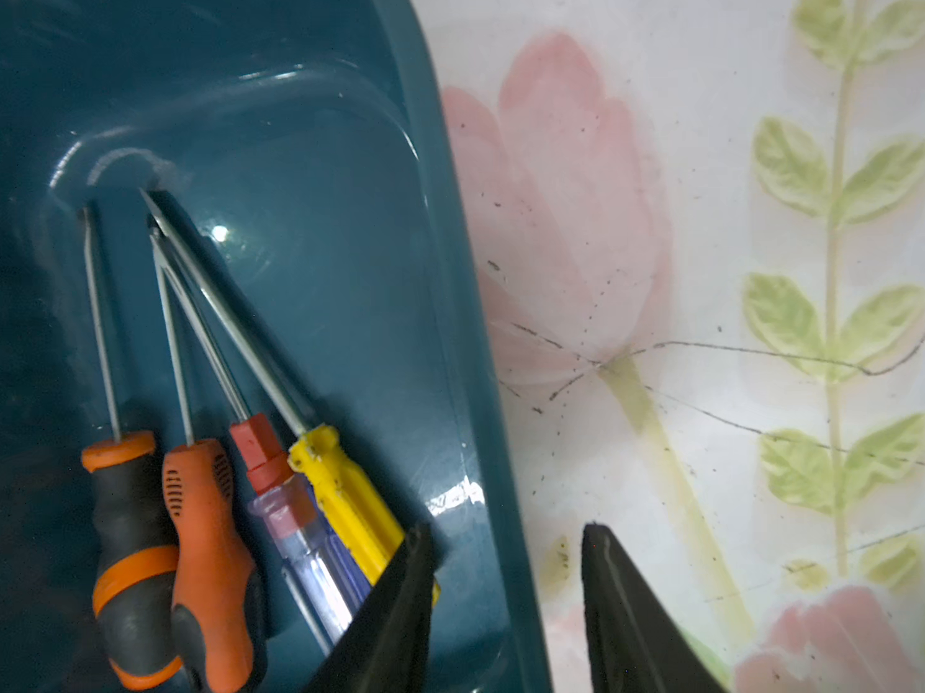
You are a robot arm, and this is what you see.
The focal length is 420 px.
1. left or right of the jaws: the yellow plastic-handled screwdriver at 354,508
left
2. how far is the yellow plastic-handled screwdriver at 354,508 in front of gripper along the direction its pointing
1.4 inches
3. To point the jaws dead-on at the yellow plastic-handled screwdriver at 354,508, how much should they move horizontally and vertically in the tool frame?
left: 2.0 inches; down: 1.2 inches
